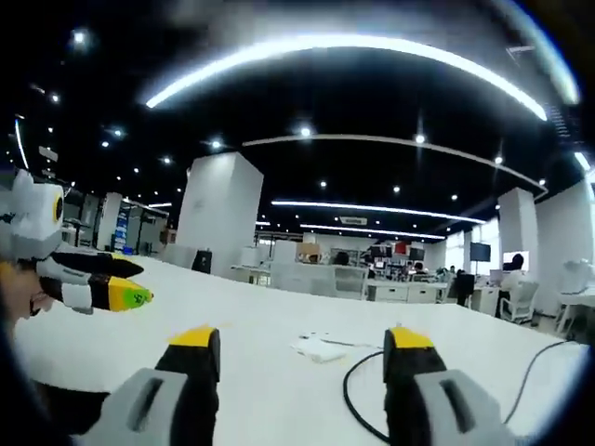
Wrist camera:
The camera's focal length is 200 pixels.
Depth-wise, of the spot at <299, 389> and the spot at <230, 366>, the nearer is the spot at <299, 389>.
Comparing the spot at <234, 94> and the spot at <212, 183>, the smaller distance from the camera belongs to the spot at <234, 94>.
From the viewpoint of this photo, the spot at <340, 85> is 5.4 ft away.
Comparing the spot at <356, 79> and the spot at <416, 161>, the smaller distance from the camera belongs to the spot at <356, 79>.
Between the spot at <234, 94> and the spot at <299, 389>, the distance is 8.4 ft.
